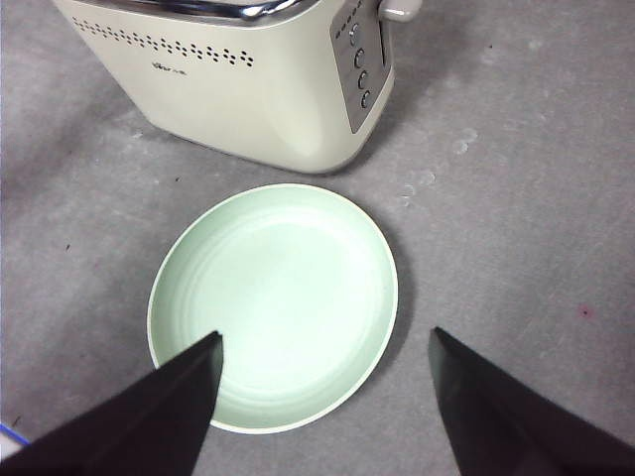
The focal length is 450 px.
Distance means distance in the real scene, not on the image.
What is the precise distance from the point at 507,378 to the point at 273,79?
0.259 metres

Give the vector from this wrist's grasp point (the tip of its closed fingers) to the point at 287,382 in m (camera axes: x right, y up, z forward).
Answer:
(-0.029, -0.079, 0.209)

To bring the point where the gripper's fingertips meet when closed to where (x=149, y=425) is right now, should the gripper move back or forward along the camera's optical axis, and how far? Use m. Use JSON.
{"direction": "back", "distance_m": 0.042}

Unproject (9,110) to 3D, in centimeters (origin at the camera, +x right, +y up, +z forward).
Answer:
(-38.9, 15.5, 55.1)

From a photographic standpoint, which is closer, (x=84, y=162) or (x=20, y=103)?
(x=84, y=162)

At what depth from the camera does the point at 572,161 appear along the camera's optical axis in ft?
1.224

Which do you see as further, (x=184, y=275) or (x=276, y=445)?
(x=184, y=275)

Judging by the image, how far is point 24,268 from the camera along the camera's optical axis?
43.5 centimetres

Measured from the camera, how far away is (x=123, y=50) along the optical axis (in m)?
0.349

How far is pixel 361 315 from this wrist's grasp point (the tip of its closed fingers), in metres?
0.223

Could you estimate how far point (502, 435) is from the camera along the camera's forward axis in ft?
0.267

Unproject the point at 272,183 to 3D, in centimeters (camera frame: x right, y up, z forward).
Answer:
(-5.0, 5.0, 42.3)

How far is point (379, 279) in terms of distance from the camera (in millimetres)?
345

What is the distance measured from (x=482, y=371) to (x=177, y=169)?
41.4 cm

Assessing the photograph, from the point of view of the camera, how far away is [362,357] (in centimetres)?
31.9

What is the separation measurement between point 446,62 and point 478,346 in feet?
0.926

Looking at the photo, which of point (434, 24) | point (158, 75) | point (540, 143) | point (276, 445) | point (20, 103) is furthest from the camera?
point (20, 103)

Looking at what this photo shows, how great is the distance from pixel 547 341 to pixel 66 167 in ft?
1.606

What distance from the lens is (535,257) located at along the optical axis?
0.343 m

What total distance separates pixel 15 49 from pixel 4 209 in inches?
10.85

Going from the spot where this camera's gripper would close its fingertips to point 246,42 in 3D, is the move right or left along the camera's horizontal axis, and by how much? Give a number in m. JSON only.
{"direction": "left", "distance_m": 0.050}

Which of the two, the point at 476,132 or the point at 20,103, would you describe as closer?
the point at 476,132

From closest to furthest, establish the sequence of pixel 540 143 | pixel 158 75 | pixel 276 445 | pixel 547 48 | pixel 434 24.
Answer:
pixel 276 445 < pixel 158 75 < pixel 540 143 < pixel 547 48 < pixel 434 24

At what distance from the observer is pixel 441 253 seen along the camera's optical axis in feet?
1.182

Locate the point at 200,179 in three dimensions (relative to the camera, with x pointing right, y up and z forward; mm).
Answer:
(-123, 56, 442)

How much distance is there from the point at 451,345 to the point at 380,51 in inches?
12.03

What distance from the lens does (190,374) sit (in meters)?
0.097
